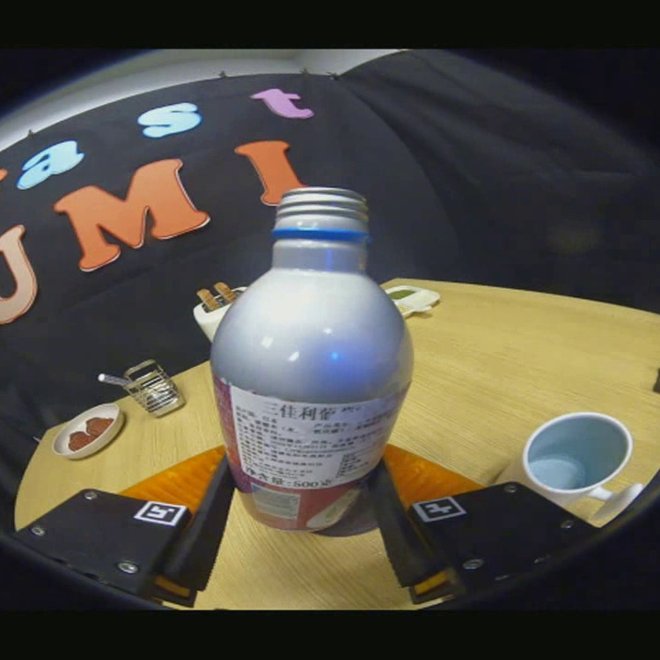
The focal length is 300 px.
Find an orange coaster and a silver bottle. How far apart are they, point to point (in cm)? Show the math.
Orange coaster: pixel (171, 481), depth ≈ 10.1 cm
Silver bottle: pixel (312, 367), depth ≈ 7.5 cm
Difference in the image plane ≈ 7.7 cm
Depth difference = 10.1 − 7.5 = 2.6 cm
Straight-line distance = √(difference in the image plane² + depth difference²) = √(7.7² + 2.6²) = 8.1 cm
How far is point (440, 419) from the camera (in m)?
0.246
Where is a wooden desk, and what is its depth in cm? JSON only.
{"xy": [521, 367], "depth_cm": 24.9}
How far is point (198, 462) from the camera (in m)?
0.120
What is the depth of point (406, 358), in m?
0.086
